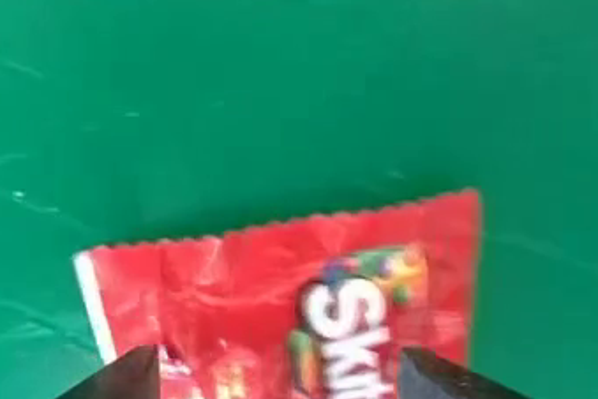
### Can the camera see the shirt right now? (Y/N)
N

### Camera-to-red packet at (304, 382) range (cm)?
11.3 centimetres

